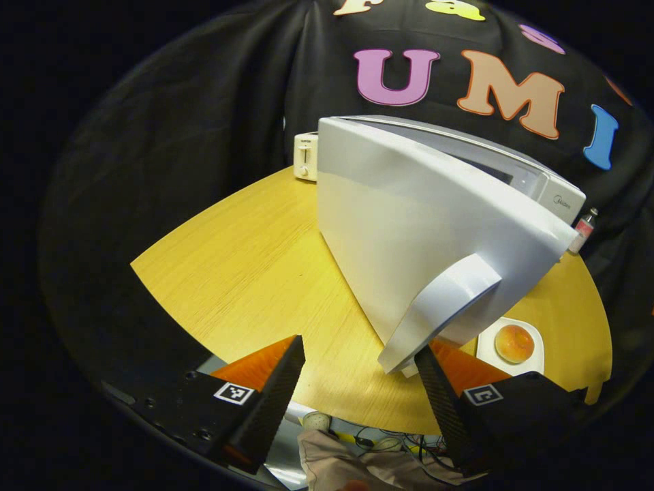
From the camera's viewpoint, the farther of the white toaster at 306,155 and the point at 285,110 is the point at 285,110.
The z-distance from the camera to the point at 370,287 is 23.2 cm.
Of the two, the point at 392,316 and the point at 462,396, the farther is the point at 392,316.
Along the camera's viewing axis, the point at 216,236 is 42.8 cm out.
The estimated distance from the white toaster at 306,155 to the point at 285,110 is 41.3 cm.
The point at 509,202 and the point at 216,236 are 48.1 cm apart.
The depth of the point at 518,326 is 20.8 cm.
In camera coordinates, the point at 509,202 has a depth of 7.0 cm.
